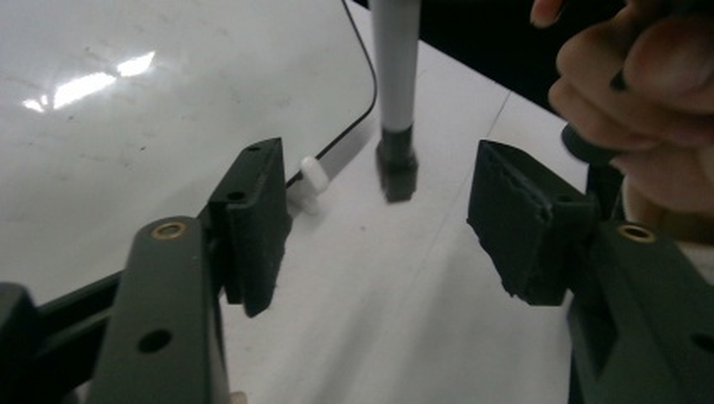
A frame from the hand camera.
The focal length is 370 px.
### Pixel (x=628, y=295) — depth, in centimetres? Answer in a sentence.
Pixel (x=628, y=295) has a depth from the camera of 6.1 cm.

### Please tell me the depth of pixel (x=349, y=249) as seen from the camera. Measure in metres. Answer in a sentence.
Pixel (x=349, y=249) lies at roughly 0.227 m from the camera.

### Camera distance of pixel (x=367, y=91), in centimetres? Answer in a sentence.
Along the camera's viewing axis, pixel (x=367, y=91) is 27.4 cm out.

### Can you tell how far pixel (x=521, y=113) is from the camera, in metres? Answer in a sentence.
The camera is separated from pixel (x=521, y=113) by 0.421 m.

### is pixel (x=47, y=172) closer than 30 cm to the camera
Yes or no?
Yes

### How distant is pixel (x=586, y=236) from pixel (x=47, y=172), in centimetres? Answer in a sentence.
Measured point to point, pixel (x=47, y=172) and pixel (x=586, y=236) are 16.3 cm apart.

